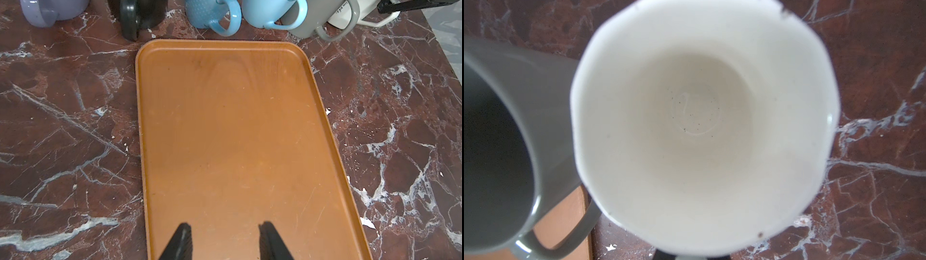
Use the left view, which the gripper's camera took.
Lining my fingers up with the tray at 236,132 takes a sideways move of 18 millimetres right.
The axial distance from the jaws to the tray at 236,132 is 199 millimetres.
